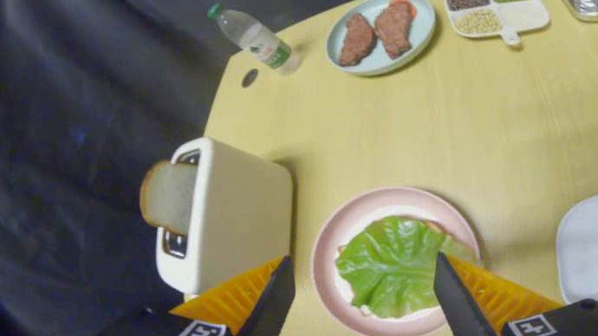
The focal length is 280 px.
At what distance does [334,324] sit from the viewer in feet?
1.11

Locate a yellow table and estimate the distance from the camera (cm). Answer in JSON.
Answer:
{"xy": [542, 117], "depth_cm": 24.1}

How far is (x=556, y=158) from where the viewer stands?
0.22 m

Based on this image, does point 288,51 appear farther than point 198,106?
No

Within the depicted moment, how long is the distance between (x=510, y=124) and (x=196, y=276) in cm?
42.1

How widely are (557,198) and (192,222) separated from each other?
0.41 m

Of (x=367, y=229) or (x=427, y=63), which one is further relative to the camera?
(x=427, y=63)

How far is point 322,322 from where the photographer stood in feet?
1.15

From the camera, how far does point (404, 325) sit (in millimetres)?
268

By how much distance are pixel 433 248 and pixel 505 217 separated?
3.59 inches

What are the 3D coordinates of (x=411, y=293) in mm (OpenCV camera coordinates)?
(115, 163, 270)

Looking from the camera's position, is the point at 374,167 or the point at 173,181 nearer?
the point at 173,181

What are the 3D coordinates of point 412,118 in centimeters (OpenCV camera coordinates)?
(15.2, -7.8, 35.6)

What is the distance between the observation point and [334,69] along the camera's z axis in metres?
0.48

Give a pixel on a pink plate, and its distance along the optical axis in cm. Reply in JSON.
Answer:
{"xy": [326, 247], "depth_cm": 35.5}

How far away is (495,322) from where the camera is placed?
0.07 meters

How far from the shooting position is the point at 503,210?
0.25 metres

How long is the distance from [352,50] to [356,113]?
0.456 ft

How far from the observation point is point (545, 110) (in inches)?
9.43
